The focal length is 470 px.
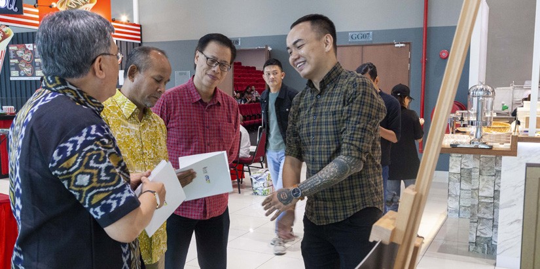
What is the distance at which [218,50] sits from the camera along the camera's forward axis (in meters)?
2.51

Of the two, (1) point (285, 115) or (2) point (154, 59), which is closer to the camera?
(2) point (154, 59)

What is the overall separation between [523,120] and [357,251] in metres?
4.18

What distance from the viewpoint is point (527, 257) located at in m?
3.37

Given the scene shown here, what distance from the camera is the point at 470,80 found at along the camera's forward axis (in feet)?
25.1

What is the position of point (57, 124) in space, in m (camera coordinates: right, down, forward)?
(-0.53, -0.03, 1.18)

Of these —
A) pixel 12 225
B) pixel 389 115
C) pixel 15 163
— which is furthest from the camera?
pixel 389 115

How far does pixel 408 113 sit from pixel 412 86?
436 cm

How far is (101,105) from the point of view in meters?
1.33

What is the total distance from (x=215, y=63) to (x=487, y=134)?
3297mm

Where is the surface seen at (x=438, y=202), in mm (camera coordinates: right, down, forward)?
(2406, 965, 6766)

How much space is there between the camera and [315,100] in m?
2.04

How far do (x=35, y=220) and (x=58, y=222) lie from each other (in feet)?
0.19

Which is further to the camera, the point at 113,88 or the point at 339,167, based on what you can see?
the point at 339,167

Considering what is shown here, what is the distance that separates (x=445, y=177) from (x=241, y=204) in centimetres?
431

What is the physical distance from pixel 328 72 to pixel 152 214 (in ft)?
3.27

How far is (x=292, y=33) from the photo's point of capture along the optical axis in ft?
6.49

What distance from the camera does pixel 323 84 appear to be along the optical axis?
201 centimetres

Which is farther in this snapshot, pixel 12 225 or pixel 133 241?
pixel 12 225

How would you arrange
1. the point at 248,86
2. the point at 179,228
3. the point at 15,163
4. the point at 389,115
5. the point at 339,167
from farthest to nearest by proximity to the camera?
the point at 248,86 → the point at 389,115 → the point at 179,228 → the point at 339,167 → the point at 15,163

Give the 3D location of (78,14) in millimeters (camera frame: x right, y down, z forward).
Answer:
(-520, -324, 1288)

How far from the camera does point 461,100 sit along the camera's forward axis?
29.0 feet

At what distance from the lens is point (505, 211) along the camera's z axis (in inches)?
162
